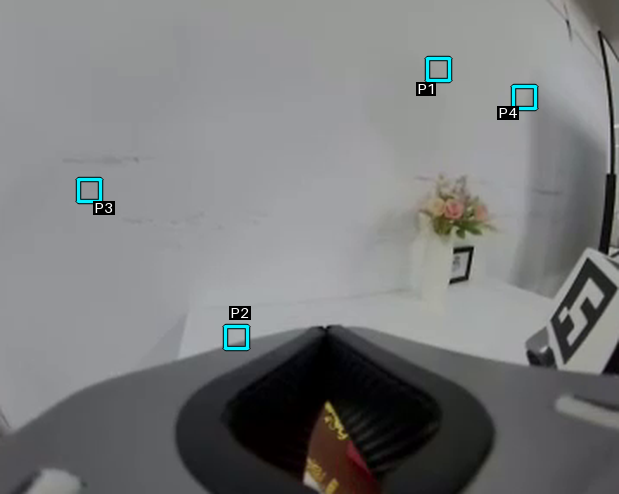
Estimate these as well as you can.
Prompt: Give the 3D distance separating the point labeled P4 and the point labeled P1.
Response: ~20.0 inches

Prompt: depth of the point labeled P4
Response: Depth: 28.5 inches.

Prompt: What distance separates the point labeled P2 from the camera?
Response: Close to 17.6 inches.

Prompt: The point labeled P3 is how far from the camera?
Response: The point labeled P3 sits about 16.1 inches away.

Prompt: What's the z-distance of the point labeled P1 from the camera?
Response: It's 22.6 inches away.

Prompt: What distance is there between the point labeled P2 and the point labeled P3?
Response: Just about 15.6 inches.

